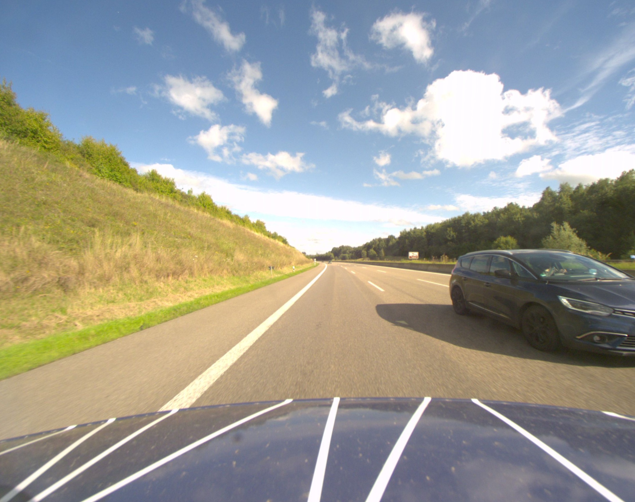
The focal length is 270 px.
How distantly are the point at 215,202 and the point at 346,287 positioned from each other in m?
53.2

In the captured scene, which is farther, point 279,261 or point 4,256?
point 279,261

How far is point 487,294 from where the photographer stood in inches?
226

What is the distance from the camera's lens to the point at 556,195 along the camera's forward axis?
63.2 m

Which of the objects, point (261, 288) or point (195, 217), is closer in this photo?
point (261, 288)

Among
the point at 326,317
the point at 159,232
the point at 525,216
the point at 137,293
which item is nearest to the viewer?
the point at 326,317

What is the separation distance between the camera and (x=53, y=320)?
7.79m

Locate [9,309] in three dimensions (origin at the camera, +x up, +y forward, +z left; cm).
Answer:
(-154, 745, 783)

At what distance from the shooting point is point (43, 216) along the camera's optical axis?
515 inches

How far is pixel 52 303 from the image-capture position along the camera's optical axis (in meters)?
8.45

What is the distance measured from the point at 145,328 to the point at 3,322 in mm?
3191

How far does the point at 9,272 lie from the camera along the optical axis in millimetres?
7834

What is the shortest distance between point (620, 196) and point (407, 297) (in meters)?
69.4

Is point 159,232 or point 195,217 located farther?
point 195,217

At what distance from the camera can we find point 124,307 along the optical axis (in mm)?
10152

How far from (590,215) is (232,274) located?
71381 millimetres

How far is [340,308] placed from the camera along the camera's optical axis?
896cm

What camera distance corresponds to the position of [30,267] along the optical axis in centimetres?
846

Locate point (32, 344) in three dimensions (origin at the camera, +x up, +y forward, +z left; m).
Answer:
(-2.20, 6.72, 6.62)

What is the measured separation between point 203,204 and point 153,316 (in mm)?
53810

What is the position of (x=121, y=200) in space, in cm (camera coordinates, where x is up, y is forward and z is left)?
(387, 2240, 1513)

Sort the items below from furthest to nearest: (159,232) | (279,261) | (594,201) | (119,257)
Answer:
(594,201) → (279,261) → (159,232) → (119,257)

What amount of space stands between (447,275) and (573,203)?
74019mm
